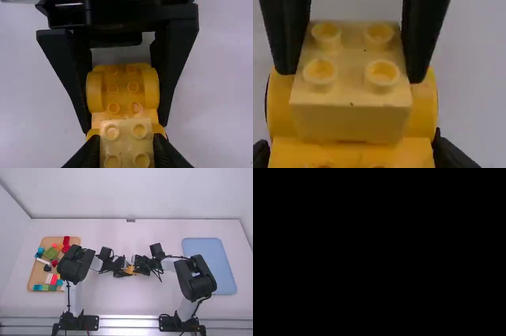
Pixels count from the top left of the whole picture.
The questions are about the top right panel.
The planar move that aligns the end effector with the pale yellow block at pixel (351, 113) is 0 cm left and 3 cm up.
